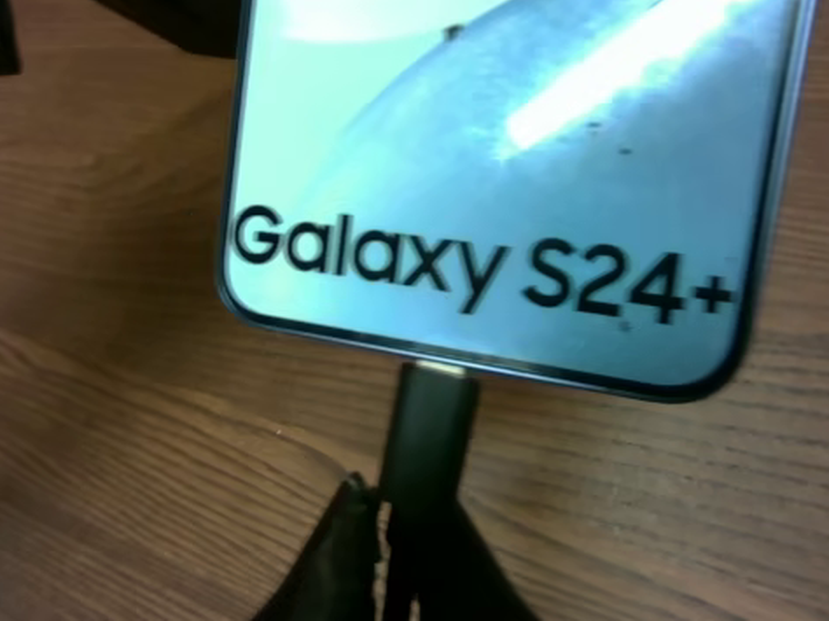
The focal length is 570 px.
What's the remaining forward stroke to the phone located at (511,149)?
Something like 0.2 inches.
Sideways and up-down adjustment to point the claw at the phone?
0.5 inches right and 2.3 inches up, then it's aligned.
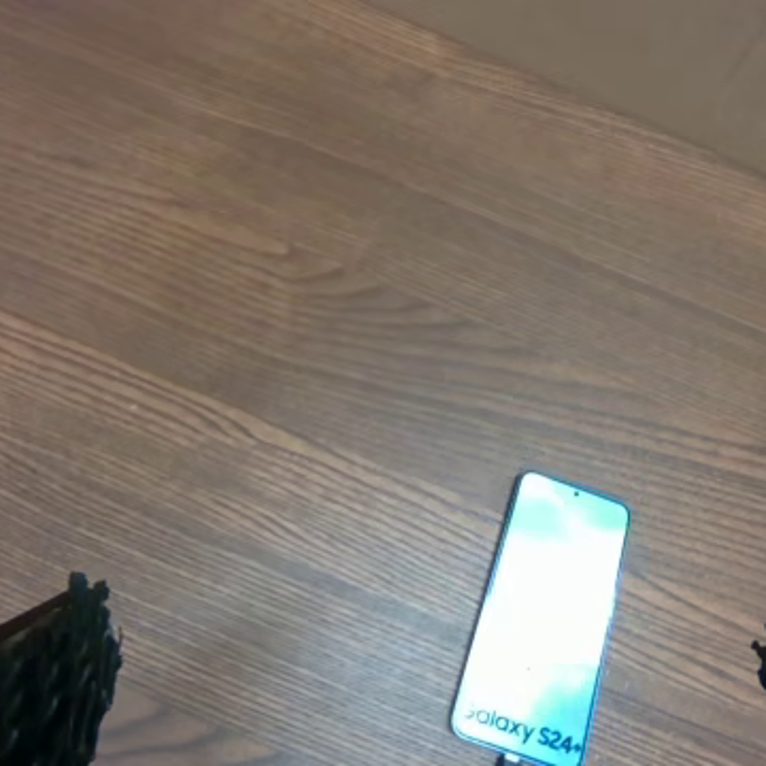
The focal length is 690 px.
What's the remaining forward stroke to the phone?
Something like 8.6 inches.
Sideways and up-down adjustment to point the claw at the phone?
2.1 inches right and 9.5 inches down, then it's aligned.
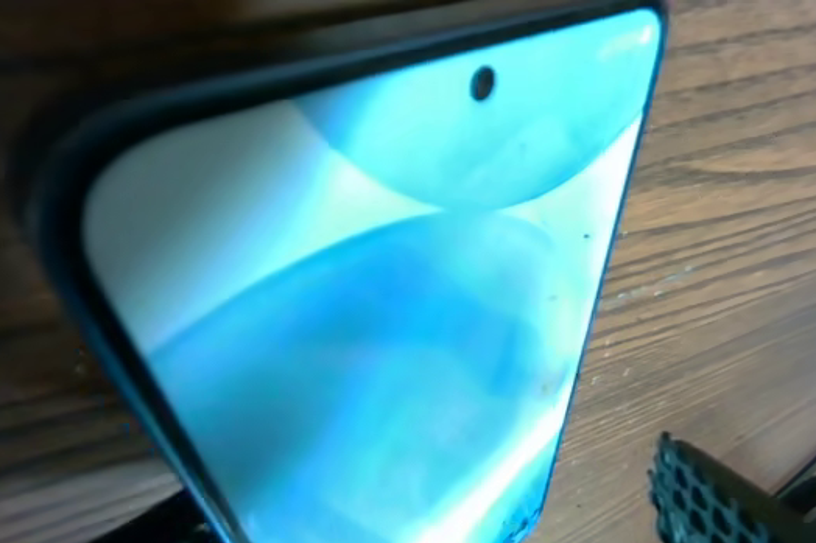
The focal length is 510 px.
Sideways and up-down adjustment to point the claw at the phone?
0.6 inches left and 2.1 inches up, then it's aligned.
